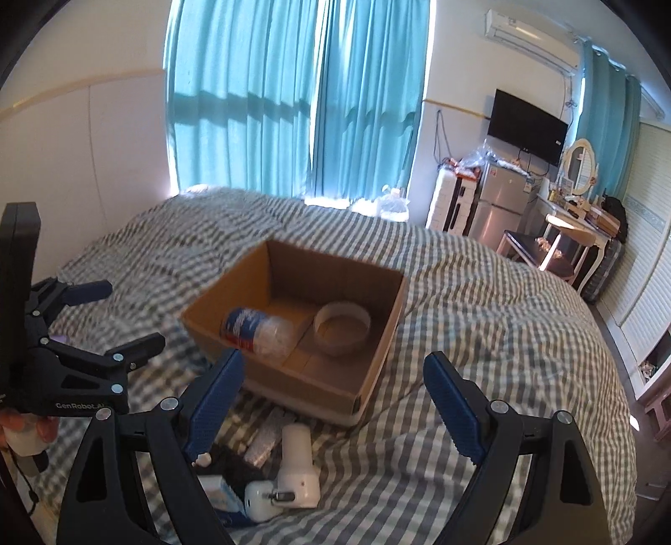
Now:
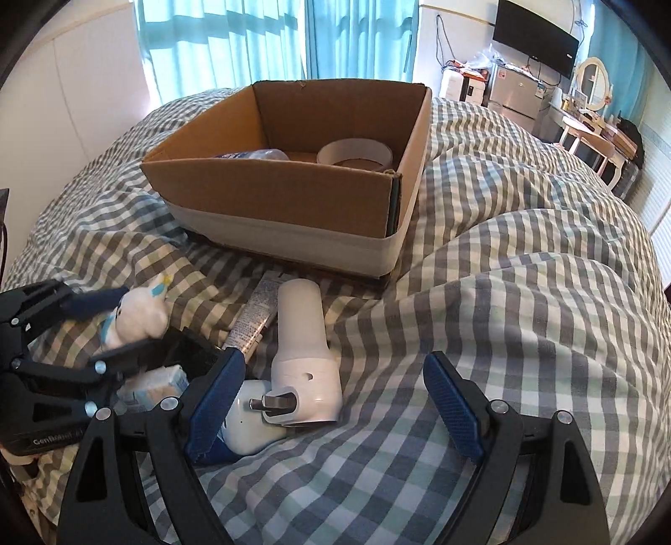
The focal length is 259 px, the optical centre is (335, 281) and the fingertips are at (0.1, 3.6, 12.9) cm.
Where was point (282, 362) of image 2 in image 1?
[285, 474]
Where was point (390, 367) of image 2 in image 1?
[350, 480]
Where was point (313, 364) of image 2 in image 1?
[305, 476]
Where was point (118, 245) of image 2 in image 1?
[161, 373]
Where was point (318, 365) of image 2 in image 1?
[307, 477]
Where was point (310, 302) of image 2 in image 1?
[303, 439]
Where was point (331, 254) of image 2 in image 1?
[319, 413]
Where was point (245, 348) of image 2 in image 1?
[259, 459]
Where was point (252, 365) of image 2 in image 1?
[263, 468]
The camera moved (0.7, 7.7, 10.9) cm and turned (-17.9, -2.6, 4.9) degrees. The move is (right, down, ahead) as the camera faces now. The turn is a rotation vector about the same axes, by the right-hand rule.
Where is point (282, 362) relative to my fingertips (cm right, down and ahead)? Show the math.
In image 1: (285, 474)
Lens distortion: too large to triangulate
Estimated depth ≈ 14.6 cm
Right of the camera ≈ -3.2 cm
Down from the camera ≈ 4.8 cm
Offset = (right, down, depth) − fingertips = (-3.2, 4.8, 14.6) − (0.1, 3.6, 12.9) = (-3.3, 1.2, 1.7) cm
Is that point where the fingertips would close? maybe
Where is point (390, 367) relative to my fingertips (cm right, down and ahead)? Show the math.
In image 1: (350, 480)
Lens distortion: too large to triangulate
Estimated depth ≈ 15.3 cm
Right of the camera ≈ 3.4 cm
Down from the camera ≈ 5.4 cm
Offset = (right, down, depth) − fingertips = (3.4, 5.4, 15.3) − (0.1, 3.6, 12.9) = (3.3, 1.8, 2.4) cm
Is that point where the fingertips would close? no
